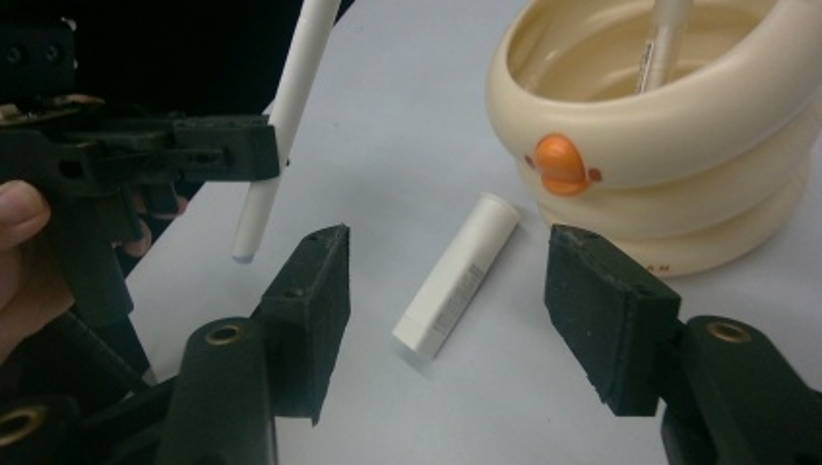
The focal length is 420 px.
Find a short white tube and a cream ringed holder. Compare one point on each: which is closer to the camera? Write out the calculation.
Short white tube: pixel (462, 274), depth: about 20.9 cm
Cream ringed holder: pixel (669, 154), depth: about 11.4 cm
Depths: 11.4 < 20.9
Closer to the camera: cream ringed holder
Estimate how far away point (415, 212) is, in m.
0.279
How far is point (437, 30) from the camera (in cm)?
38.4
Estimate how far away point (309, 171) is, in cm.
37.5
